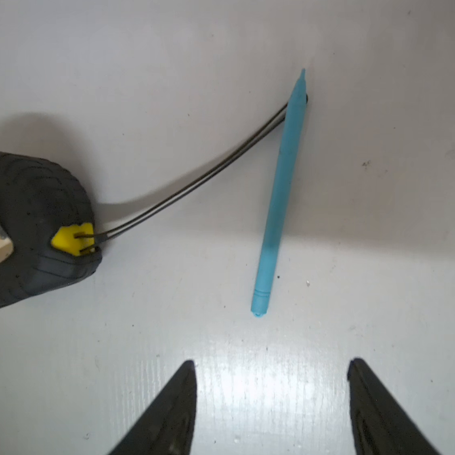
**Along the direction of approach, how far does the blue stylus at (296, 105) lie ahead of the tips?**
8.6 centimetres.

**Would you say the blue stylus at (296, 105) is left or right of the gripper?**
Right.

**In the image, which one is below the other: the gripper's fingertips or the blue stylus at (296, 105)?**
The gripper's fingertips.

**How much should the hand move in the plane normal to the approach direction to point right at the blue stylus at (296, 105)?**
Right: 1.5 centimetres, then up: 7.7 centimetres.

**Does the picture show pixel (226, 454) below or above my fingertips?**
Below.

